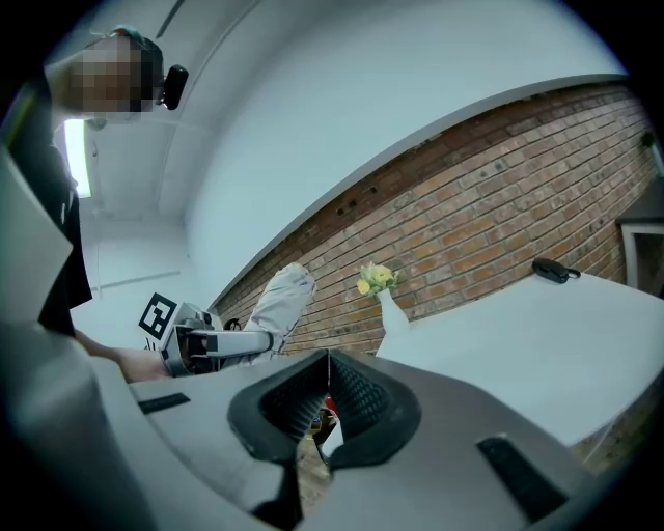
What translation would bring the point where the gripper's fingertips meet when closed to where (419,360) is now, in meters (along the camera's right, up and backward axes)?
(0.260, -0.218, -0.280)

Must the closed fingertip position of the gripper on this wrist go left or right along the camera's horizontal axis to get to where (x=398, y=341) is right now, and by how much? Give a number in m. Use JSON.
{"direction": "right", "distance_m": 0.259}

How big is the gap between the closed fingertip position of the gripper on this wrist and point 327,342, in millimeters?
912

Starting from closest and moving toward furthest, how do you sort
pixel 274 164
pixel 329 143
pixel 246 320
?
pixel 329 143, pixel 274 164, pixel 246 320

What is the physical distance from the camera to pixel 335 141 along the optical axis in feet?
1.868

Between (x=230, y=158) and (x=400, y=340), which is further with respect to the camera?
(x=230, y=158)

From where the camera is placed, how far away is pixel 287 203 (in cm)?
75.0

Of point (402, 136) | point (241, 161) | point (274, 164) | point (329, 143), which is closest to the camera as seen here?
point (402, 136)

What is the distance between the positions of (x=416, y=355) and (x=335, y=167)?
2.477 feet

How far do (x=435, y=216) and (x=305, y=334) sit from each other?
3.275ft

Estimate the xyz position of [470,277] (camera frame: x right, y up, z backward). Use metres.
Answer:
(0.542, -0.037, -0.503)

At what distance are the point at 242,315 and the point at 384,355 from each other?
148.9cm

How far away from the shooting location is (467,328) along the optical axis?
390mm

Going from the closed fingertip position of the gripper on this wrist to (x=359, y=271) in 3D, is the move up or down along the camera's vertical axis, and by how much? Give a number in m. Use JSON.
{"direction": "up", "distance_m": 0.038}

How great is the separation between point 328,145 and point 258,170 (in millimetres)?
512

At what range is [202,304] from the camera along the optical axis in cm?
182.5

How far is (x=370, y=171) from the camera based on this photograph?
0.595 meters

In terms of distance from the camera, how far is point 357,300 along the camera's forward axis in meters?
0.777

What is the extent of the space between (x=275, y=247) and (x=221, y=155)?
1095 mm

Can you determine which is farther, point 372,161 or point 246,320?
point 246,320

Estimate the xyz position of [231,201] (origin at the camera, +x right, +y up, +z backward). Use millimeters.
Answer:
(-780, 513, -1035)

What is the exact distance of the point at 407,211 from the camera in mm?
599

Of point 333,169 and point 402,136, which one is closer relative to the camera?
point 402,136

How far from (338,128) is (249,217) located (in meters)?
0.744

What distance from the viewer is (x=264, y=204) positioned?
33.29 inches

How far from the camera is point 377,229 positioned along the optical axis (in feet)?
2.221

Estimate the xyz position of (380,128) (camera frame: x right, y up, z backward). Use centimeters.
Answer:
(18.0, 53.6, -46.9)
